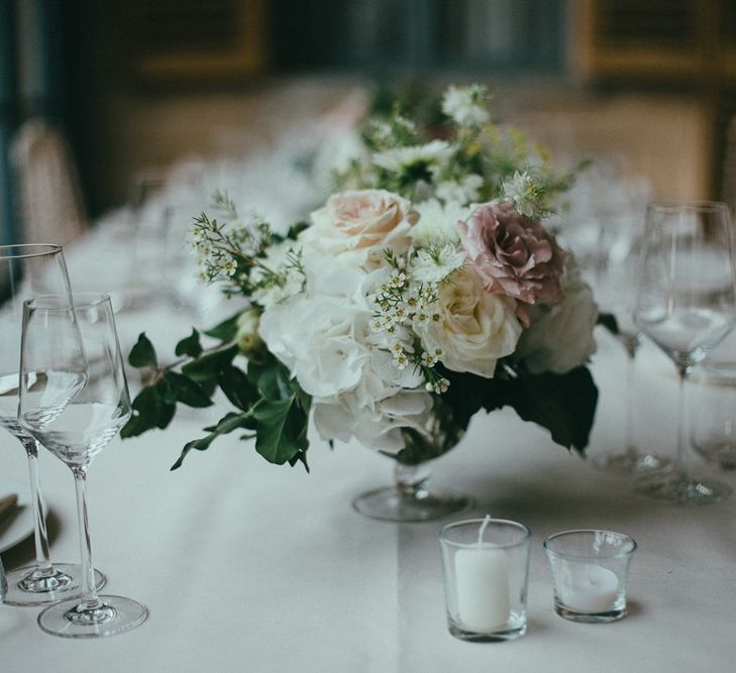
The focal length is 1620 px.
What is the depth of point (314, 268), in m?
1.139
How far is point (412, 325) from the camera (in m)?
1.097
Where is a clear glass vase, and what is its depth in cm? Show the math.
Position in the image: (416, 479)
Edges: (389, 520), (453, 425)
Apparent span = sqrt((453 - 389)^2 + (520 - 425)^2) = 115 px
Real span: about 8.8 cm
Depth = focal length * real span / apparent span = 1620 * 8.8 / 115 = 124.0 cm
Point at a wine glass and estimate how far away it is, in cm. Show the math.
Position in the image: (76, 429)
Edges: (64, 296), (94, 635)
Apparent span = sqrt((94 - 64)^2 + (635 - 296)^2) = 340 px
Real span: about 21.6 cm
Depth = focal length * real span / apparent span = 1620 * 21.6 / 340 = 102.9 cm
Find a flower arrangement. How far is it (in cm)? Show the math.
Position in the image: (394, 300)
Edges: (135, 401), (555, 239)
Apparent span = sqrt((555 - 135)^2 + (401 - 239)^2) = 450 px
Real span: about 31.8 cm
Depth = focal length * real span / apparent span = 1620 * 31.8 / 450 = 114.5 cm
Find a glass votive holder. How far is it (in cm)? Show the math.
Position in the image: (486, 578)
Edges: (484, 519), (488, 641)
Apparent span = sqrt((488 - 484)^2 + (641 - 519)^2) = 122 px
Real span: about 7.6 cm
Depth = focal length * real span / apparent span = 1620 * 7.6 / 122 = 100.9 cm
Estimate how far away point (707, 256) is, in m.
1.242
